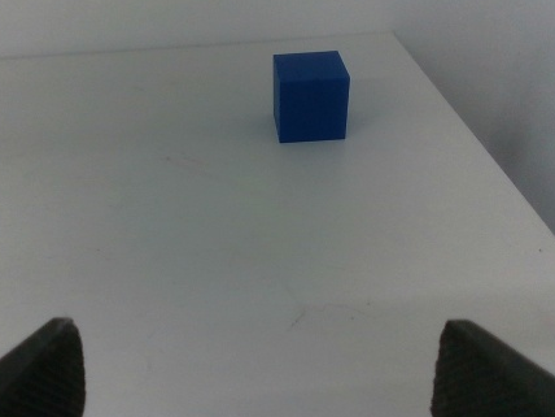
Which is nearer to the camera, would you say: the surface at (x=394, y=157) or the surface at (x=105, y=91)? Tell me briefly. It looks like the surface at (x=394, y=157) is nearer.
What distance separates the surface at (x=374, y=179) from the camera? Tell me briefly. Roughly 41.1 centimetres.
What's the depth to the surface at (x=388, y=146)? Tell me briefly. Its depth is about 44.8 centimetres.
